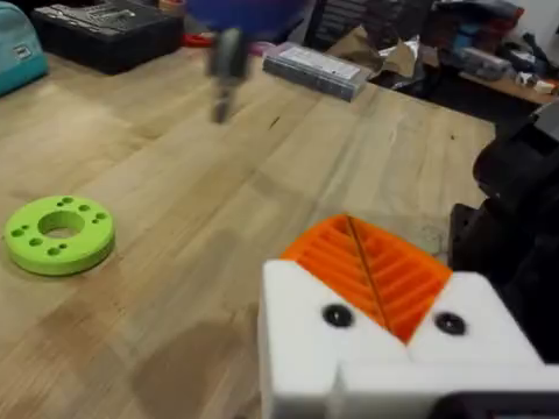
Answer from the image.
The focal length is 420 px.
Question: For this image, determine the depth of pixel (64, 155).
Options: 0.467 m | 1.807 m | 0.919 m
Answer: 0.467 m

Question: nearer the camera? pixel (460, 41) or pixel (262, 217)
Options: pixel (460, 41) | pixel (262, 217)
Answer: pixel (262, 217)

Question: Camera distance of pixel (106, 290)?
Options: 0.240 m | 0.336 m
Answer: 0.336 m

